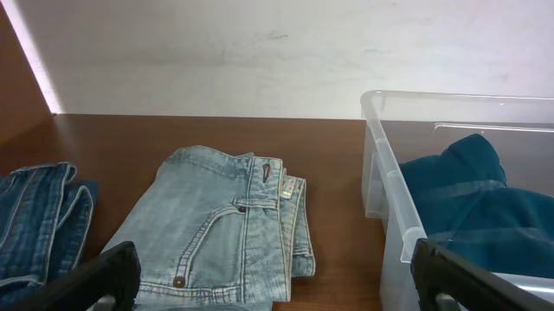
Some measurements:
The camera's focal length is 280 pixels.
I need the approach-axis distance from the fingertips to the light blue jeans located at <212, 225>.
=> About 6.4 inches, forward only.
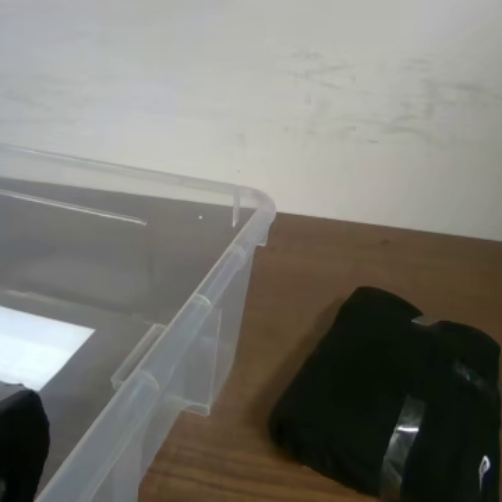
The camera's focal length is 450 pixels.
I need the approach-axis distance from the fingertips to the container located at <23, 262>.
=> About 11.6 inches, forward only.
